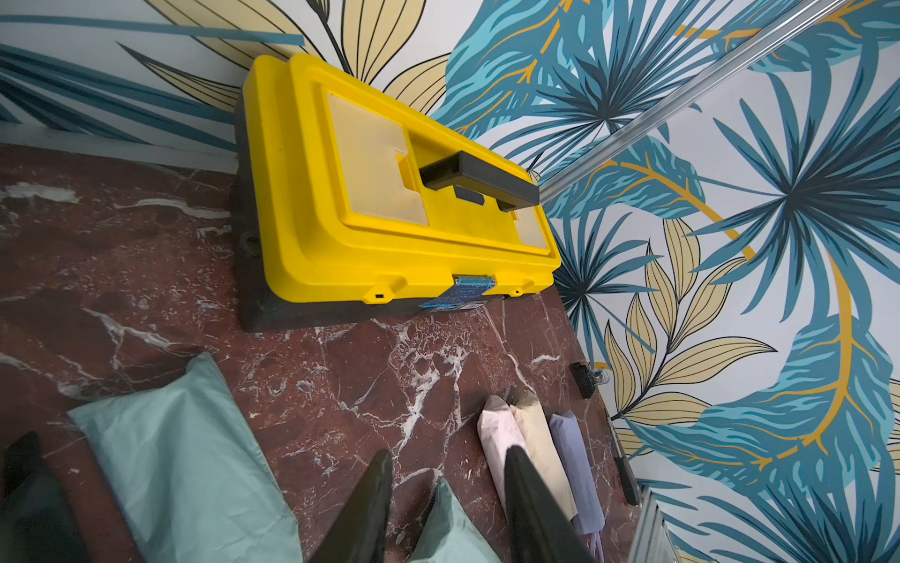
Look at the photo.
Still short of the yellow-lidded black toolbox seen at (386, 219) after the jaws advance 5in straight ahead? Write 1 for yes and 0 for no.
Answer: 1
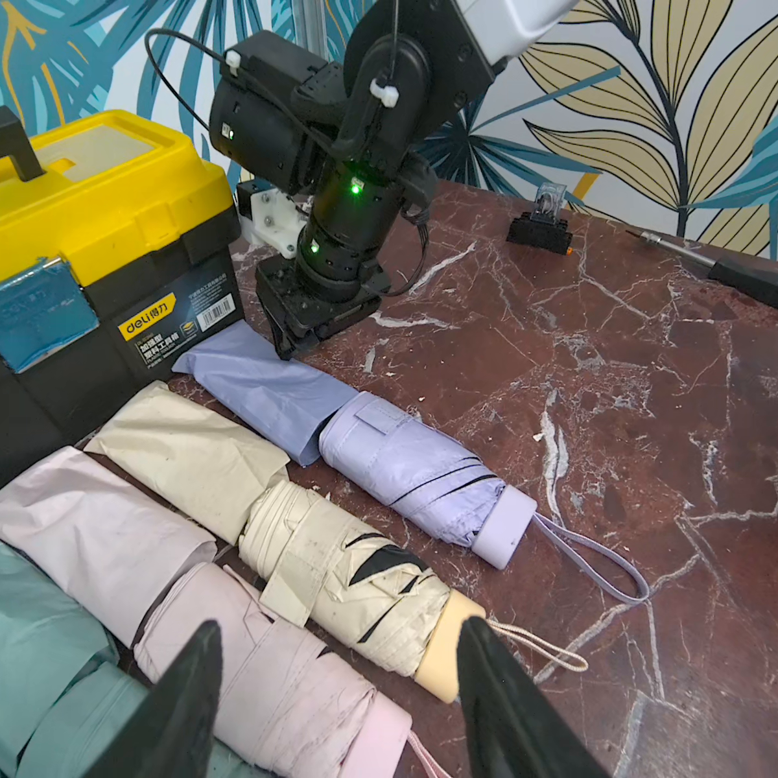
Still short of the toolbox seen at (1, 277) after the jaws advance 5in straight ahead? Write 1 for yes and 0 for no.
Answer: 1
